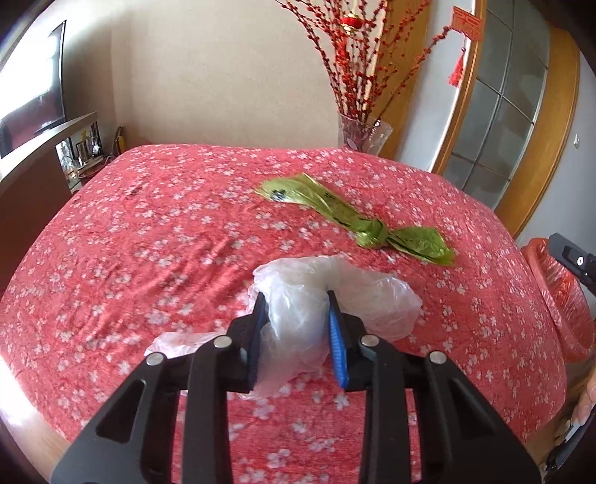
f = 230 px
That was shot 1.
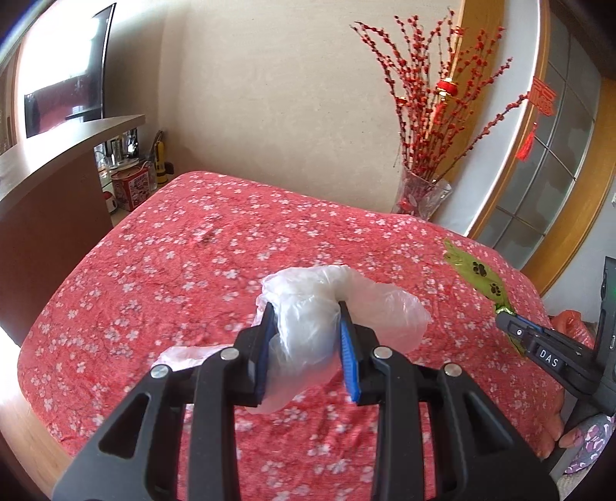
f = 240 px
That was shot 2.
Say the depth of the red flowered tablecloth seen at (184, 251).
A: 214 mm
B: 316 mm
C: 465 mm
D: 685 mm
A: 214 mm
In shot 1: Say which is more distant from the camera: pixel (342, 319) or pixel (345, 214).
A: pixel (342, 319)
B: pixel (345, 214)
B: pixel (345, 214)
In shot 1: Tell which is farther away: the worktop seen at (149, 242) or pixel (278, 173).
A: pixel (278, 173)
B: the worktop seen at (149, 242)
A: pixel (278, 173)
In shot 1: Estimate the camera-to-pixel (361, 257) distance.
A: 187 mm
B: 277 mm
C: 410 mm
A: 187 mm
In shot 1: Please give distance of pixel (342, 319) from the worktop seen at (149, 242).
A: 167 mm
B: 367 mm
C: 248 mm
A: 167 mm
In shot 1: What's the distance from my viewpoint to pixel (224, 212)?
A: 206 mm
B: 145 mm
A: 206 mm
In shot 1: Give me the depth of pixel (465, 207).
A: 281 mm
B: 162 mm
A: 281 mm
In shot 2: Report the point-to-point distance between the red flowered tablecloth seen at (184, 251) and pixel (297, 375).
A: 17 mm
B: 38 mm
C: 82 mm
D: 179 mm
D: 179 mm
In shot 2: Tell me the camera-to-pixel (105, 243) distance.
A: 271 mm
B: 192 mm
B: 192 mm
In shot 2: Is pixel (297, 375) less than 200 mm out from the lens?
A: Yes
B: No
A: Yes
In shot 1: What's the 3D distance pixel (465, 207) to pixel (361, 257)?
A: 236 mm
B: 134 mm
A: 236 mm
